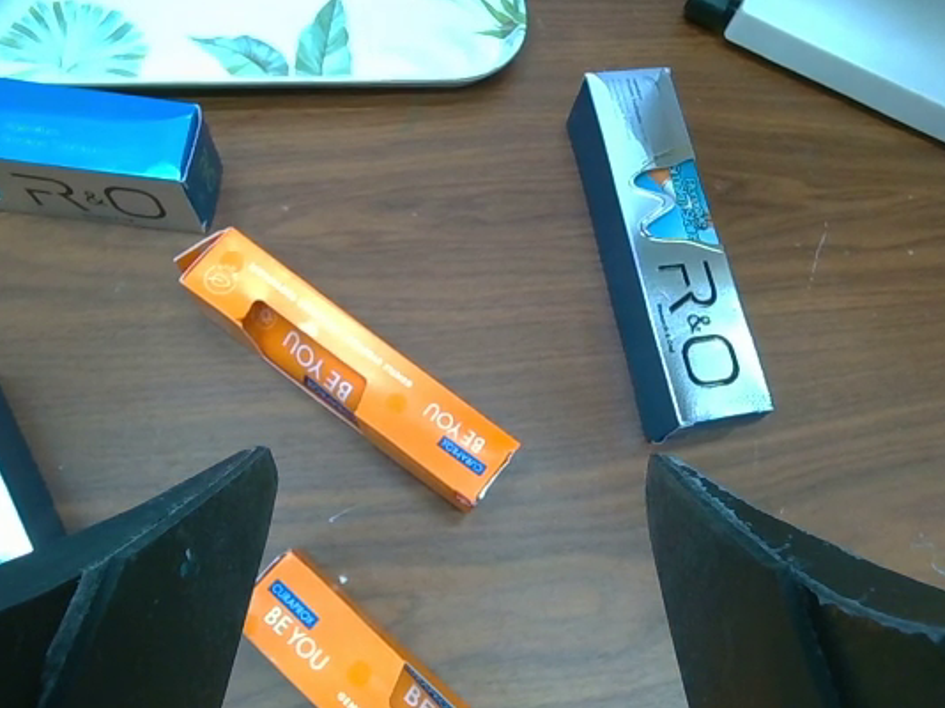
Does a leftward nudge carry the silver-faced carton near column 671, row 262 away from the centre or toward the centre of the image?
toward the centre
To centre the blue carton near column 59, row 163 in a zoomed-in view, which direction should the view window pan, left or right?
left
